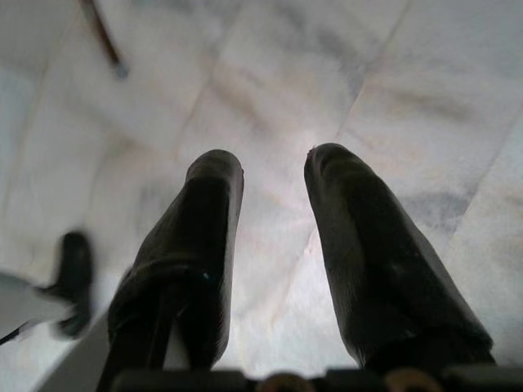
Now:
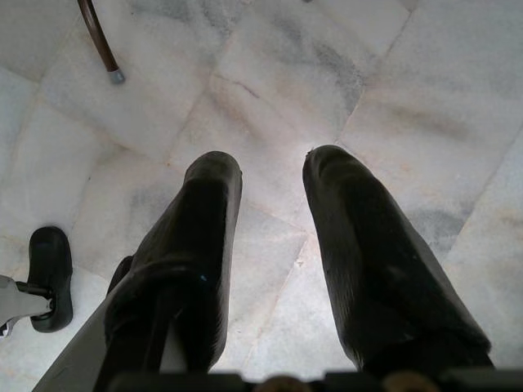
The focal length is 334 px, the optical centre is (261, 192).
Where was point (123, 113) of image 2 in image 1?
[129, 107]
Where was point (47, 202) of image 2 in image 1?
[57, 199]
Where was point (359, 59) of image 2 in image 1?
[362, 44]
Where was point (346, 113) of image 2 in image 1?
[350, 99]
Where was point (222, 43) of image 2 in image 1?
[225, 33]
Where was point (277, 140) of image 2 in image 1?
[283, 128]
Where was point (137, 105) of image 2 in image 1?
[142, 98]
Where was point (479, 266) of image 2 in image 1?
[484, 246]
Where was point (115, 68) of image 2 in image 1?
[118, 61]
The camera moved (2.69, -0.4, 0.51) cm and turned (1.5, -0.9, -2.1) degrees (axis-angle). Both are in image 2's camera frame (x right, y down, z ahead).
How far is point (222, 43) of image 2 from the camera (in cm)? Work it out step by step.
In image 1: (225, 33)
Lens distortion: small
Without the rotation = (225, 33) rotated by (-1.5, 0.9, 2.1) degrees = (236, 43)
Shift in x = 236 - 222 = 14 px
Pixels from centre = 236 - 261 = -25 px
Depth = (focal length * move right - pixels from centre * move ahead) / shift = (334 * 2.69 - (-25) * 0.51) / 14 = (898.46 - (-12.75)) / 14 = 911.21 / 14 = 65.1 cm
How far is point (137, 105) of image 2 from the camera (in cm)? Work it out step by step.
In image 1: (142, 98)
Lens distortion: small
Without the rotation = (142, 98) rotated by (-1.5, 0.9, 2.1) degrees = (152, 104)
Shift in x = 152 - 137 = 15 px
Pixels from centre = 152 - 261 = -109 px
Depth = (focal length * move right - pixels from centre * move ahead) / shift = (334 * 2.69 - (-109) * 0.51) / 15 = (898.46 - (-55.59)) / 15 = 954.05 / 15 = 63.6 cm
